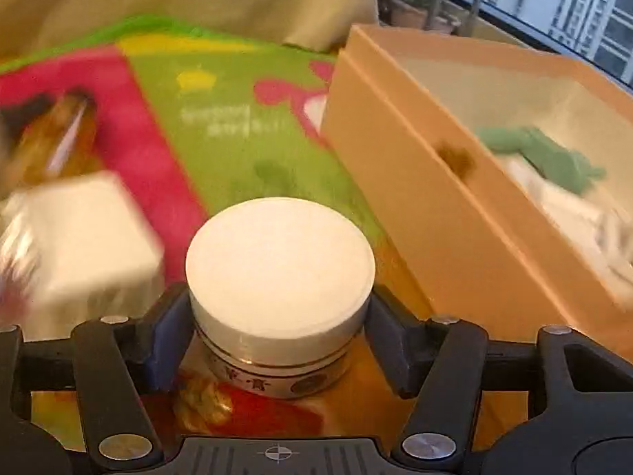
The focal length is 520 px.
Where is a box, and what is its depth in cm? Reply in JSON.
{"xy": [410, 98], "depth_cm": 20.6}
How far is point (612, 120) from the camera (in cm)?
29.7
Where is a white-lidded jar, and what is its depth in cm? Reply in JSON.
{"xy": [280, 272], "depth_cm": 12.9}
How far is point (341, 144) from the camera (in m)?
0.264
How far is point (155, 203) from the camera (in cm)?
21.5
